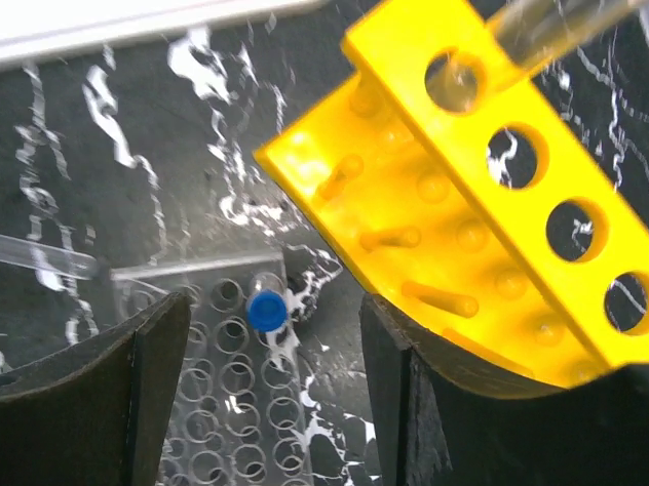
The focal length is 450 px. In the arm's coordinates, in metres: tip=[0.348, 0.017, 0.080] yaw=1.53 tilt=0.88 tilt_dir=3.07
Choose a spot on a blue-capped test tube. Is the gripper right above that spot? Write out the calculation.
Blue-capped test tube: at (266, 301)
Spot straight below the gripper: (272, 303)
Offset right in the image ≈ -0.001 m
Offset up in the image ≈ 0.000 m
Image right, in the arm's axes = (cos(yaw), sin(yaw)) = (cos(1.53), sin(1.53)) = (0.041, 0.999)
Image up, in the arm's axes = (-sin(yaw), cos(yaw)) = (-0.999, 0.041)
Move = offset right × image right + offset up × image up = -0.001 × (0.041, 0.999) + 0.000 × (-0.999, 0.041) = (0.000, -0.001) m
New position = tip + move = (0.348, 0.017) + (0.000, -0.001) = (0.348, 0.016) m
Distance to move = √(0.000² + (-0.001)²) = 0.001 m
Lined up (within 0.02 m)? 0.001 < 0.02, so yes
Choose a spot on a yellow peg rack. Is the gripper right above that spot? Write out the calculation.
Yellow peg rack: at (434, 233)
Spot straight below the gripper: (272, 303)
Offset right in the image ≈ 0.082 m
Offset up in the image ≈ 0.026 m
Image right, in the arm's axes = (cos(yaw), sin(yaw)) = (cos(1.53), sin(1.53)) = (0.041, 0.999)
Image up, in the arm's axes = (-sin(yaw), cos(yaw)) = (-0.999, 0.041)
Move = offset right × image right + offset up × image up = 0.082 × (0.041, 0.999) + 0.026 × (-0.999, 0.041) = (-0.023, 0.083) m
New position = tip + move = (0.348, 0.017) + (-0.023, 0.083) = (0.325, 0.100) m
Distance to move = √((-0.023)² + 0.083²) = 0.086 m
Lined up (within 0.02 m)? 0.086 ≥ 0.02, so no
